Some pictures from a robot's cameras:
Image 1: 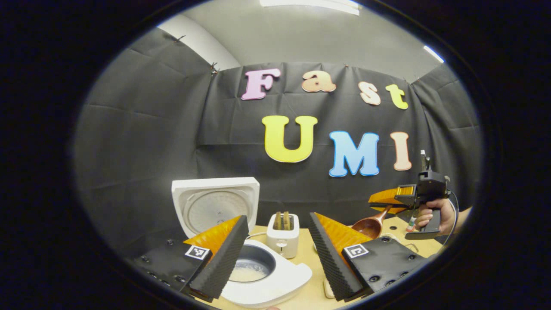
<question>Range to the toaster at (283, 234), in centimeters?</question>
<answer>46.9 centimeters</answer>
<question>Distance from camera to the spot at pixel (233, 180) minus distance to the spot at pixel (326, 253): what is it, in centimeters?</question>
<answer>28.7 centimeters</answer>
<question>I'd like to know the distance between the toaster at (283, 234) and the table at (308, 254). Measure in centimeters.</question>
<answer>22.2 centimeters</answer>
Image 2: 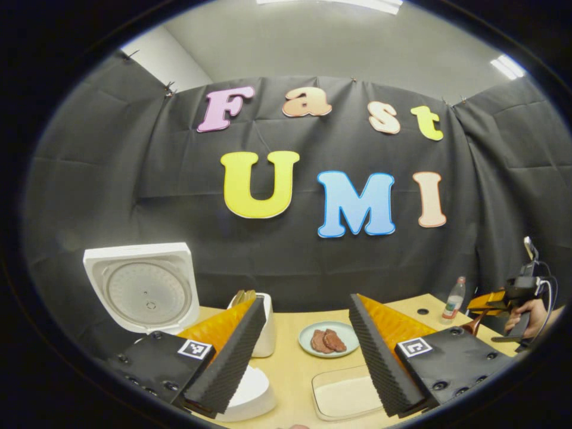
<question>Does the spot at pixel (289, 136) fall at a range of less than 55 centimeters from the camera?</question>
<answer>no</answer>
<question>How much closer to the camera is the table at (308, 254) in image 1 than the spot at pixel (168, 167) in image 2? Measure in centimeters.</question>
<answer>33.1 centimeters</answer>
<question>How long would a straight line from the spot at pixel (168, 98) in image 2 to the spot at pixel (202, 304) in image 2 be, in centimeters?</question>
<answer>143.3 centimeters</answer>
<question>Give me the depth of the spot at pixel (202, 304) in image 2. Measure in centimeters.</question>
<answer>81.1 centimeters</answer>
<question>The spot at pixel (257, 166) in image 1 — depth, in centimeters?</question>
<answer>86.4 centimeters</answer>
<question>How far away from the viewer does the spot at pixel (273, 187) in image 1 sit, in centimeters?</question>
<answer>84.8 centimeters</answer>
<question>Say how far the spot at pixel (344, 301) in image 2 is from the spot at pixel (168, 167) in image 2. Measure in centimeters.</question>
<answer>116.0 centimeters</answer>
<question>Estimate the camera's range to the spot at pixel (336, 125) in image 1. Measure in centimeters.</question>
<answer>80.0 centimeters</answer>
